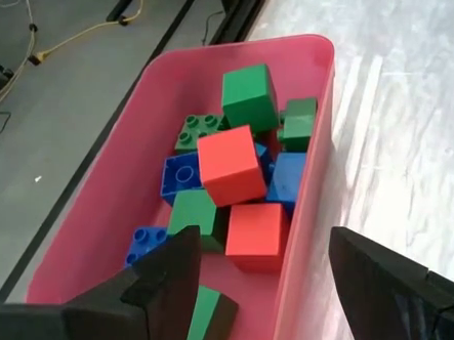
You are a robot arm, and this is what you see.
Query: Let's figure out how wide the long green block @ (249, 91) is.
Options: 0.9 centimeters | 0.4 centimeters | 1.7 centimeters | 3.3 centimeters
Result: 3.3 centimeters
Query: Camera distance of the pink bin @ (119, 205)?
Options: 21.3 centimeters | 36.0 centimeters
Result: 21.3 centimeters
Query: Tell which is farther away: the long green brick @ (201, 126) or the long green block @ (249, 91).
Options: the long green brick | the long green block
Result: the long green brick
